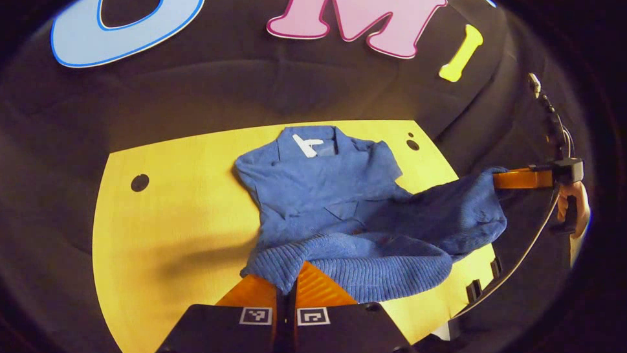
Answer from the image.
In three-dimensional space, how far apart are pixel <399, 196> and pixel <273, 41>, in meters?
0.493 meters or so.
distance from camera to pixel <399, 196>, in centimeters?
About 50.5 centimeters.
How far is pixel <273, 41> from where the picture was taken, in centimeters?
About 30.9 centimeters.
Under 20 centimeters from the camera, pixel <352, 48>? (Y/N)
N
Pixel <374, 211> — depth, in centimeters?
The camera is 49.3 centimeters from pixel <374, 211>.
